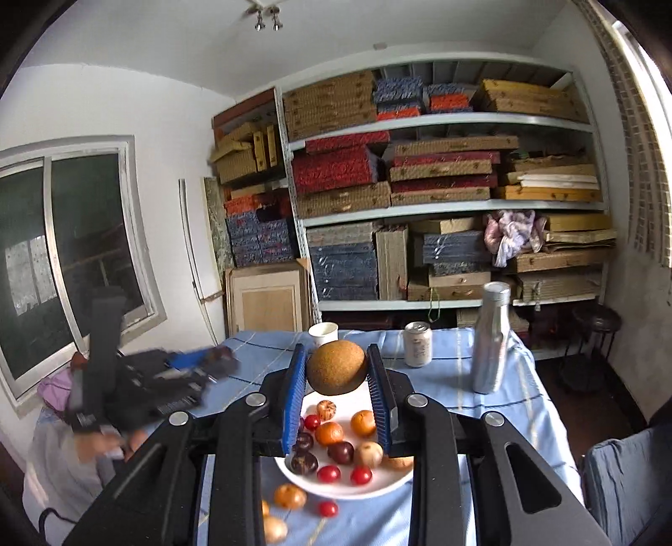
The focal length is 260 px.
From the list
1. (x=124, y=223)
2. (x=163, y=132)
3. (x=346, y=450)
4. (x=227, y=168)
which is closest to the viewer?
(x=346, y=450)

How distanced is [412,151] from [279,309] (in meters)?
1.204

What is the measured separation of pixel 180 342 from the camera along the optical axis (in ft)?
4.607

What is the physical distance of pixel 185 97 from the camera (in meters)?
1.280

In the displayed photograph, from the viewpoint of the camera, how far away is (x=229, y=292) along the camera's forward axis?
169.6 centimetres

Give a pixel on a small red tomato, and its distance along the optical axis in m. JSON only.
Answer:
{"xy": [328, 508], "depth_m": 0.242}

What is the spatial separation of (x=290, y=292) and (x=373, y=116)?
1.118 metres

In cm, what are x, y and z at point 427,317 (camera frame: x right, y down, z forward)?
(52.2, 17.9, 143.1)

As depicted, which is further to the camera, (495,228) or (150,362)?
(495,228)

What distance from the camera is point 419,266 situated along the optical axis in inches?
58.70

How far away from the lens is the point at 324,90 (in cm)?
115.9

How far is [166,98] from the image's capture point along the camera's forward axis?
1.134 meters

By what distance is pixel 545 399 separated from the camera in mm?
318

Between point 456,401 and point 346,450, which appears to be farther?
point 456,401

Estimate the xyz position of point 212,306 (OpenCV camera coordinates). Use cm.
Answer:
(-87.8, 14.3, 166.4)

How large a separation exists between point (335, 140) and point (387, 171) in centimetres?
38.1

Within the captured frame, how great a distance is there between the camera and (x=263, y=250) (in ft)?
5.639

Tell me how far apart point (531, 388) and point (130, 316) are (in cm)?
178.0

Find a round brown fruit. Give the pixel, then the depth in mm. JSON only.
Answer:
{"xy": [336, 368], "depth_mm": 110}
